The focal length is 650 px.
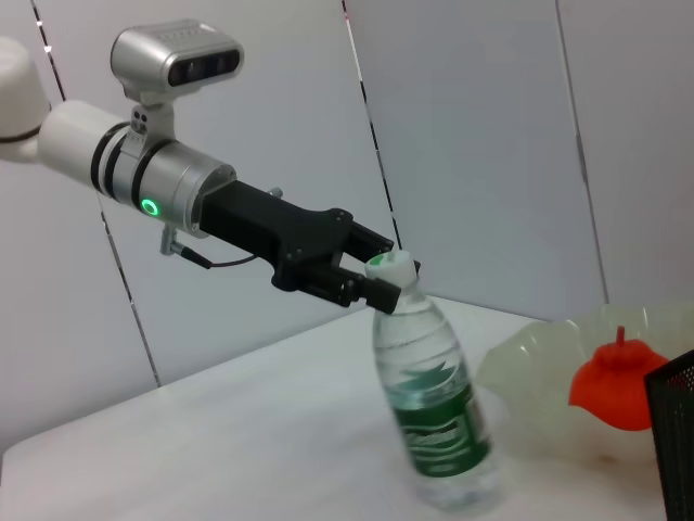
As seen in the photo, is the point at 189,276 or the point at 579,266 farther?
the point at 189,276

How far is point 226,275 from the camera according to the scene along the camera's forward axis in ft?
3.009

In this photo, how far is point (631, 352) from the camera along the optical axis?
476 millimetres

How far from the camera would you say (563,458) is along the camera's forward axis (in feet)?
1.602

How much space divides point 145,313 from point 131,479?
0.945 ft

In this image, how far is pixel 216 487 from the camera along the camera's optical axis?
0.574m

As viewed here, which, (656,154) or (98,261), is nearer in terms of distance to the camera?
(656,154)

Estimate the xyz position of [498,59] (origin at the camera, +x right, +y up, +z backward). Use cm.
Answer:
(15.2, 21.4, -69.7)

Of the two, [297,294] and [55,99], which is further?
[297,294]

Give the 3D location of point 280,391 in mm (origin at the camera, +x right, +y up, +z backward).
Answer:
(-86, -150, -761)

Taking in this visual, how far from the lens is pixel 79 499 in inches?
24.24

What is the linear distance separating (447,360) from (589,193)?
11.43 inches

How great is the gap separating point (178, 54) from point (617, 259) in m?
0.454

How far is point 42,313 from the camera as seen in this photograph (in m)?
0.824

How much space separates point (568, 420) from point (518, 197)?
0.342 m

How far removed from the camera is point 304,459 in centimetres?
58.6

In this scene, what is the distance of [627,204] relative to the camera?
60.9cm

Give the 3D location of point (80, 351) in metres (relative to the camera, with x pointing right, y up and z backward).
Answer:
(-0.350, -0.114, -0.847)

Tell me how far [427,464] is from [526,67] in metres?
0.412

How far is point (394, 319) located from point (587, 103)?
1.026 feet

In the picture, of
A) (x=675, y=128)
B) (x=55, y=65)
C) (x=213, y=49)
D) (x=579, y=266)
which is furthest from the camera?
(x=55, y=65)

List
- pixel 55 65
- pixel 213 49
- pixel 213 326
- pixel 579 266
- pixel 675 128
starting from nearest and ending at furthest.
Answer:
1. pixel 213 49
2. pixel 675 128
3. pixel 579 266
4. pixel 55 65
5. pixel 213 326

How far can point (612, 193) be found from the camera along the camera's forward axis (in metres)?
0.620
